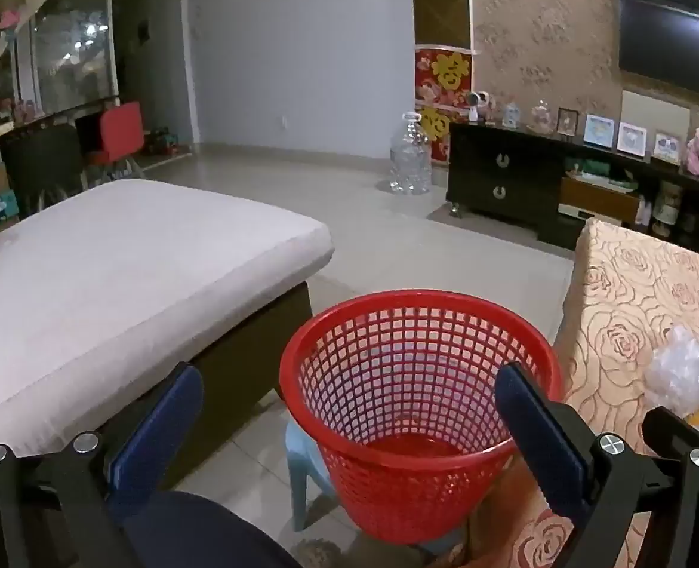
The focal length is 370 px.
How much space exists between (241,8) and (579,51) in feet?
8.126

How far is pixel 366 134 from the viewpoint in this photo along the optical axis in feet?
7.307

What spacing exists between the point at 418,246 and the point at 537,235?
562 millimetres

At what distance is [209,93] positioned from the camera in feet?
9.630

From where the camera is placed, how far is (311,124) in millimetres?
2450

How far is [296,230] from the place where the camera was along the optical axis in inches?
22.38

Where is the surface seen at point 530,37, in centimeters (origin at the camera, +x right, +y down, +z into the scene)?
(90.1, -119.4, 135.5)

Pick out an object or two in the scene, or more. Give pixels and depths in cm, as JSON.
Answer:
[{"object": "red basket", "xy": [422, 406], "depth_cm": 39.4}]

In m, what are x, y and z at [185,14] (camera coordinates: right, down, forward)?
(-1.598, -2.600, 2.615)

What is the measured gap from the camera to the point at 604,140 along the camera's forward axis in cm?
111.9

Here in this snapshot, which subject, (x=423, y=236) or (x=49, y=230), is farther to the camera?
(x=423, y=236)

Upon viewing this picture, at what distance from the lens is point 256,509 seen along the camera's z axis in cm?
57.6

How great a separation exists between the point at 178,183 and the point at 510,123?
2278 mm

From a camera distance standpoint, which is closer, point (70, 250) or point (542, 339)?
point (542, 339)

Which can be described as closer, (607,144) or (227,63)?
(607,144)

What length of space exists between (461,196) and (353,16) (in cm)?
136.2

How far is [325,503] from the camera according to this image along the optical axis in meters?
0.589

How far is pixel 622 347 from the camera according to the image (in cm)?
33.8
